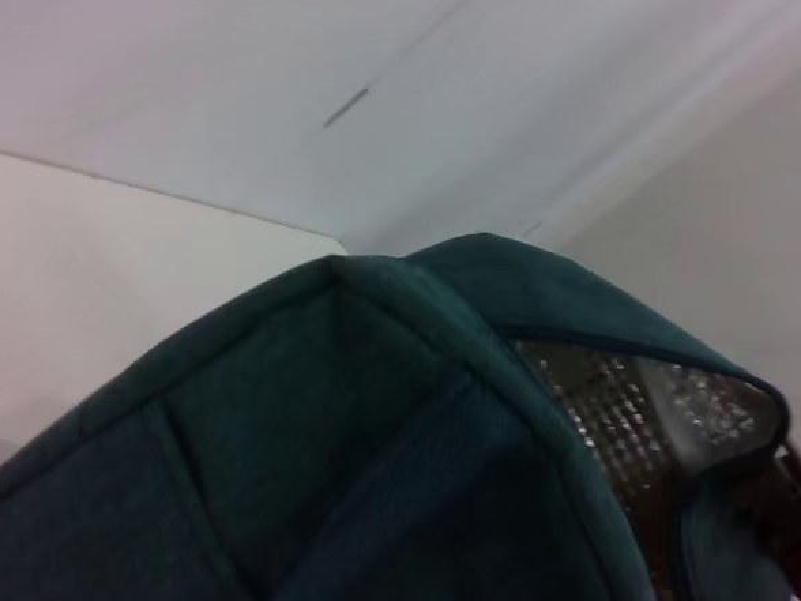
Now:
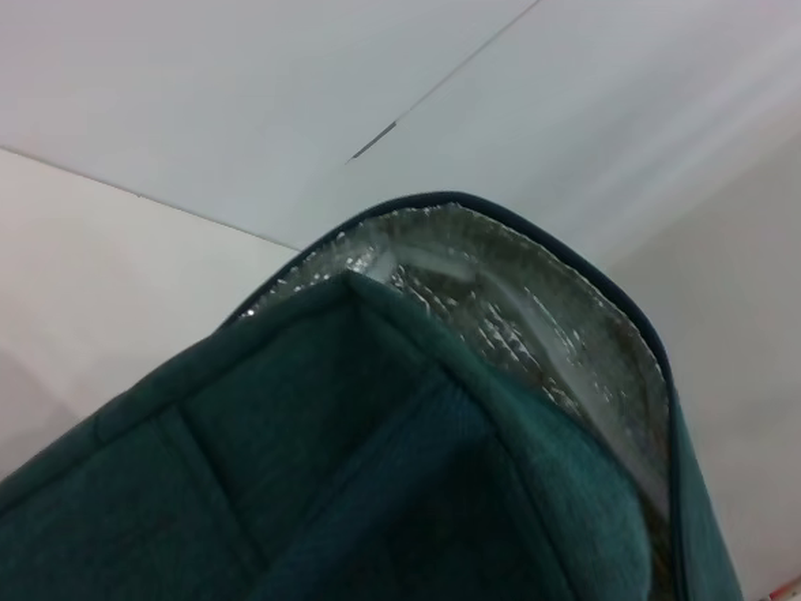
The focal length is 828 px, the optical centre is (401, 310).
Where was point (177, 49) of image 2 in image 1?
[119, 22]
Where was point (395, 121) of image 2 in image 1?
[367, 87]
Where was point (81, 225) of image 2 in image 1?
[26, 215]
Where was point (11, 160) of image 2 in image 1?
out of view
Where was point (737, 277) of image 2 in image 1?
[727, 223]
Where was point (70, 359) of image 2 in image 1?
[13, 368]
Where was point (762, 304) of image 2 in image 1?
[751, 250]
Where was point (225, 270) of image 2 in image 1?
[190, 249]
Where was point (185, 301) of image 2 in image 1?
[146, 289]
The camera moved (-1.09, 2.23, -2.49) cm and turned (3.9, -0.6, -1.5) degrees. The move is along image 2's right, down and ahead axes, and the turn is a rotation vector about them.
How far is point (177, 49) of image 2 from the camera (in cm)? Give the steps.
Match in image 1: (119, 22)
Lens distortion: small
With the camera's turn undone = (119, 22) rotated by (-3.9, 0.6, 1.5) degrees = (141, 78)
Shift in x = 141 - 177 = -36 px
Pixels from centre = 141 - 401 = -260 px
Depth = (focal length * move right - pixels from centre * move ahead) / shift = (828 * (-1.09) - (-260) * (-2.49)) / (-36) = (-902.52 - 647.4) / (-36) = -1549.92 / (-36) = 43.1 cm
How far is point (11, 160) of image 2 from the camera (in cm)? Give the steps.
Match in image 1: out of view, so can't triangulate
Depth by eye: about 43.8 cm
